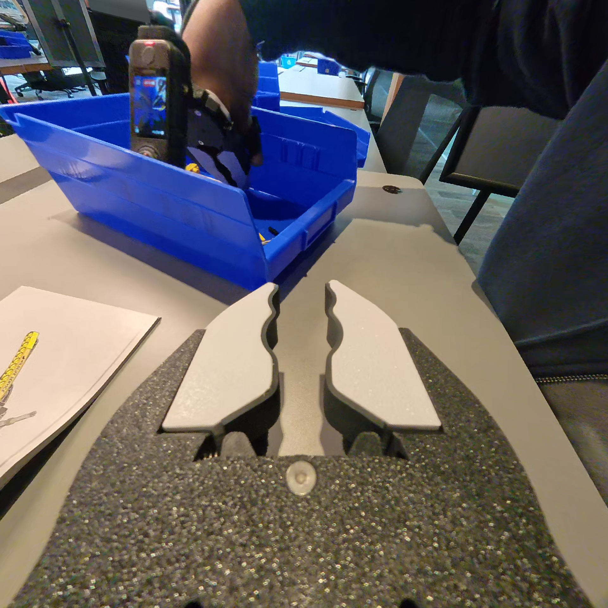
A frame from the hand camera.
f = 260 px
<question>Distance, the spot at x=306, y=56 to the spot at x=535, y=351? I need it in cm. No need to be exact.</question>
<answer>~605 cm.</answer>
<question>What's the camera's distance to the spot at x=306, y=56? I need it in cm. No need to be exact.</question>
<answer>~443 cm.</answer>
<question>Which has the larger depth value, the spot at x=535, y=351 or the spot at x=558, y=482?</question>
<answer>The spot at x=535, y=351.</answer>
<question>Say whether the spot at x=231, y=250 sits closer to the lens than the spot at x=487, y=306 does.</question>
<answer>Yes.</answer>
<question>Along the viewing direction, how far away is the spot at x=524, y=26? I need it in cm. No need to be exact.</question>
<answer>~22 cm.</answer>
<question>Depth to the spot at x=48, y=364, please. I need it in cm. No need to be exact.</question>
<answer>~17 cm.</answer>
